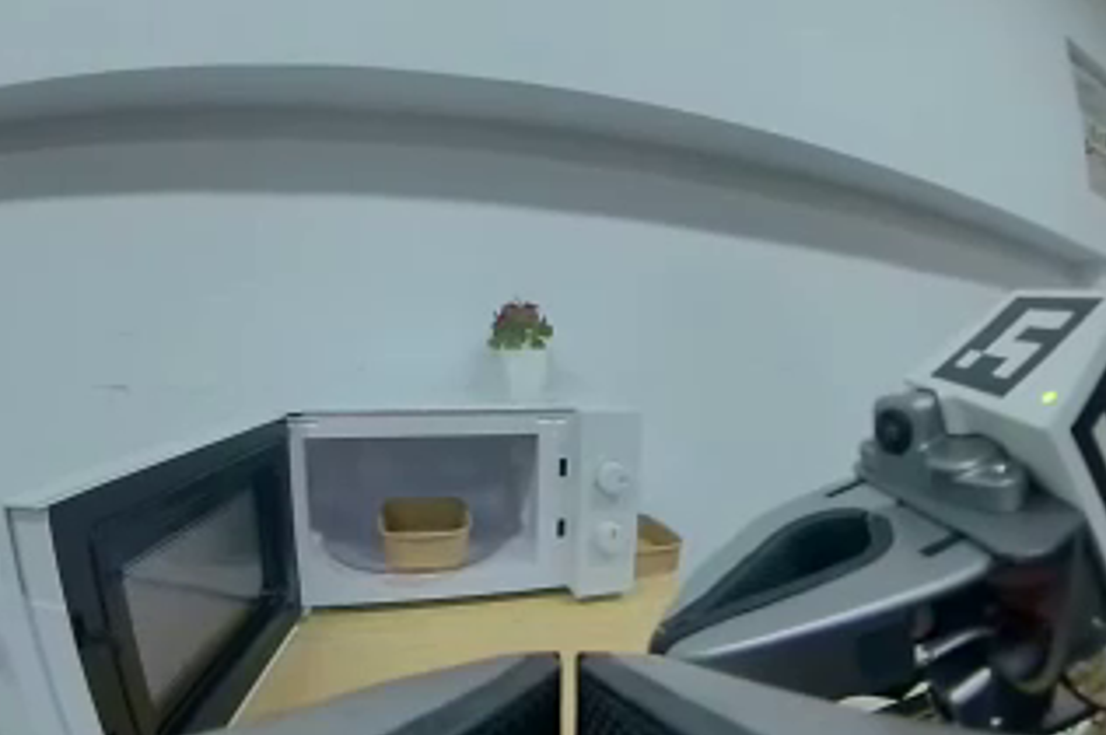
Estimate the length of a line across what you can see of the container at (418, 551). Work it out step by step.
Physical span: about 10.8 cm
Opposite edges: (383, 535), (470, 535)
Span in the image = 470 - 383 = 87 px
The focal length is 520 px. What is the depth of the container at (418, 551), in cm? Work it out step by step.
Distance from the camera = focal length * physical span / span in the image = 520 * 10.8 / 87 = 64.6 cm
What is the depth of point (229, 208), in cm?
81.9
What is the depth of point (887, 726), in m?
0.062
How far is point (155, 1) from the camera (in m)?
0.617
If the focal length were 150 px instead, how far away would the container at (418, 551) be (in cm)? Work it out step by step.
Distance from the camera = focal length * physical span / span in the image = 150 * 10.8 / 87 = 18.6 cm
